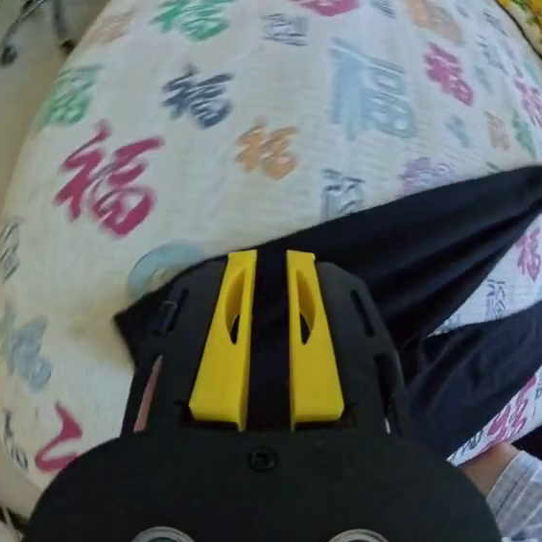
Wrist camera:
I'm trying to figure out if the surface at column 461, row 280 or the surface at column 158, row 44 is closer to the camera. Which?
surface at column 158, row 44
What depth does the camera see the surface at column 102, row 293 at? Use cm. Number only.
19.8
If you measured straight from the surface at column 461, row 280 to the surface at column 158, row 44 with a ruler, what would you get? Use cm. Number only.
42.2
